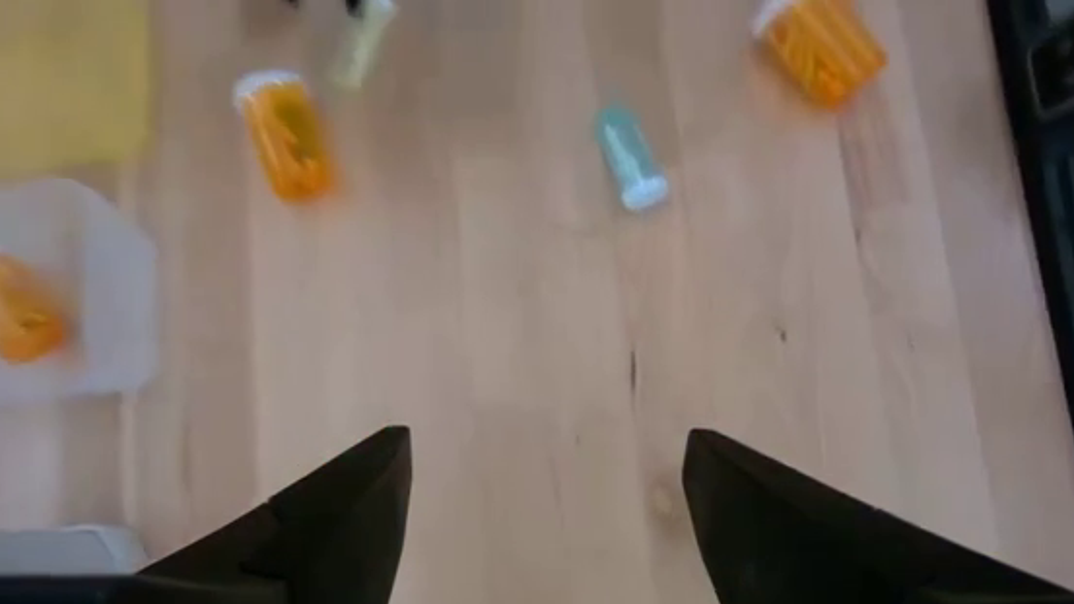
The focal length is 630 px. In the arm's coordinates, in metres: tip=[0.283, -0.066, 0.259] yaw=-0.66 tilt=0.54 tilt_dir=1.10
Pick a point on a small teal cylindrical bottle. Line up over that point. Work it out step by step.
Small teal cylindrical bottle: at (622, 138)
Going straight down, the gripper lands at: (562, 469)
Error right in the picture ≈ 0.042 m
Error up in the picture ≈ 0.197 m
Picture right, in the arm's axes = (cos(yaw), sin(yaw)) = (cos(-0.66), sin(-0.66)) = (0.790, -0.613)
Picture up, in the arm's axes = (-sin(yaw), cos(yaw)) = (0.613, 0.790)
Move = error right × picture right + error up × picture up = 0.042 × (0.790, -0.613) + 0.197 × (0.613, 0.790) = (0.154, 0.130) m
Goal = tip + move = (0.283, -0.066) + (0.154, 0.130) = (0.437, 0.064) m
Distance to move = √(0.154² + 0.130²) = 0.202 m
Lined up before moving (within 0.02 m)? 0.202 ≥ 0.02, so no
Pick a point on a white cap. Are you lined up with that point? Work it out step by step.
White cap: at (647, 193)
Going straight down, the gripper lands at: (562, 469)
Error right in the picture ≈ 0.054 m
Error up in the picture ≈ 0.160 m
Picture right, in the arm's axes = (cos(yaw), sin(yaw)) = (cos(-0.66), sin(-0.66)) = (0.790, -0.613)
Picture up, in the arm's axes = (-sin(yaw), cos(yaw)) = (0.613, 0.790)
Move = error right × picture right + error up × picture up = 0.054 × (0.790, -0.613) + 0.160 × (0.613, 0.790) = (0.141, 0.093) m
Goal = tip + move = (0.283, -0.066) + (0.141, 0.093) = (0.424, 0.027) m
Distance to move = √(0.141² + 0.093²) = 0.169 m
Lined up (within 0.02 m)? 0.169 ≥ 0.02, so no
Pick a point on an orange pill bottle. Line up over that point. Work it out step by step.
Orange pill bottle: at (824, 47)
Going straight down, the gripper lands at: (562, 469)
Error right in the picture ≈ 0.155 m
Error up in the picture ≈ 0.234 m
Picture right, in the arm's axes = (cos(yaw), sin(yaw)) = (cos(-0.66), sin(-0.66)) = (0.790, -0.613)
Picture up, in the arm's axes = (-sin(yaw), cos(yaw)) = (0.613, 0.790)
Move = error right × picture right + error up × picture up = 0.155 × (0.790, -0.613) + 0.234 × (0.613, 0.790) = (0.266, 0.090) m
Goal = tip + move = (0.283, -0.066) + (0.266, 0.090) = (0.549, 0.024) m
Distance to move = √(0.266² + 0.090²) = 0.281 m
Lined up before moving (within 0.02 m)? 0.281 ≥ 0.02, so no
